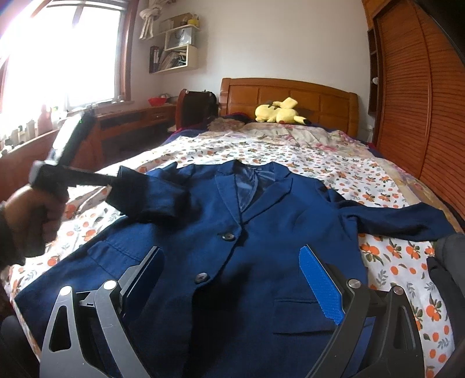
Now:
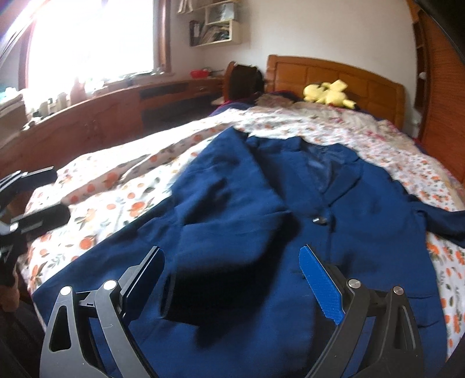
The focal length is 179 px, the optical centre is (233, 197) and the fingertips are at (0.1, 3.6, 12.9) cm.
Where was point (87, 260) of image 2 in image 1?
[52, 274]
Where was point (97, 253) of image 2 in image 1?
[59, 269]
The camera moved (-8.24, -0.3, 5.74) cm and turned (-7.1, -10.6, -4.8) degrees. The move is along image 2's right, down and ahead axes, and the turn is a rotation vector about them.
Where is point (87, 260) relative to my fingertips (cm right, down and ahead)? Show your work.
Same point in image 1: (52, 274)
Lens distortion: too large to triangulate
Estimated depth ≈ 15.8 cm
Right of the camera ≈ -18.2 cm
Down from the camera ≈ 7.8 cm
From the fingertips = (right, down, depth) − fingertips = (-18.2, 7.8, 15.8) − (0.1, 3.6, 12.9) = (-18.3, 4.2, 2.9) cm
Would the fingertips close on that exact spot? no
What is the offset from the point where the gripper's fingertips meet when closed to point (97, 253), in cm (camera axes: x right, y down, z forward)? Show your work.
Same point in image 1: (59, 269)
Lens distortion: too large to triangulate
Estimated depth ≈ 17.2 cm
Right of the camera ≈ -17.4 cm
Down from the camera ≈ 7.2 cm
From the fingertips = (right, down, depth) − fingertips = (-17.4, 7.2, 17.2) − (0.1, 3.6, 12.9) = (-17.5, 3.6, 4.3) cm
Would the fingertips close on that exact spot? no
